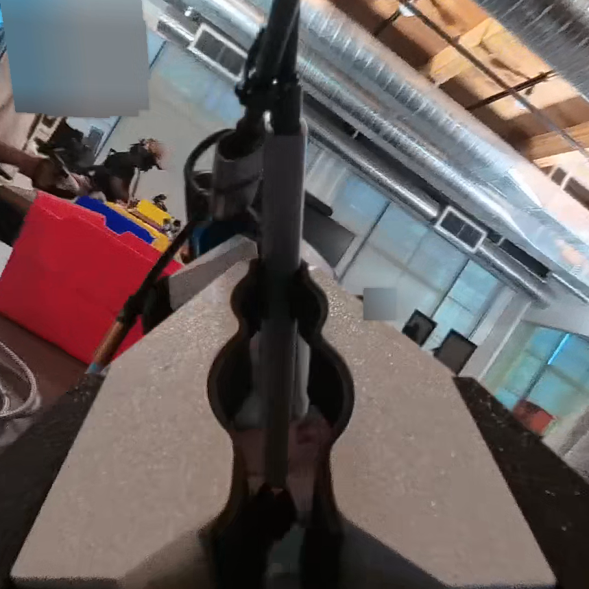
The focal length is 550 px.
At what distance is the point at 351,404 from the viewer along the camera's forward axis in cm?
8.9

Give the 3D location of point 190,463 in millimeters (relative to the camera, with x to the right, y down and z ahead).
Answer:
(-15, 24, 77)

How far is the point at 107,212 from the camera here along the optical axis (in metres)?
2.10

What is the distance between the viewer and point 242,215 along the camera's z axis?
0.18m

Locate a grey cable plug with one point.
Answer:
(281, 236)

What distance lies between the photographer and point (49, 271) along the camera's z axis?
1.428 ft

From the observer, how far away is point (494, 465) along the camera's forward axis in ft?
0.26

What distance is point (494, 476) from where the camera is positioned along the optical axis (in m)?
0.08

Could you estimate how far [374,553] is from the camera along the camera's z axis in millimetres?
67

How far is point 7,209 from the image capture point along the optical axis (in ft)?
6.20
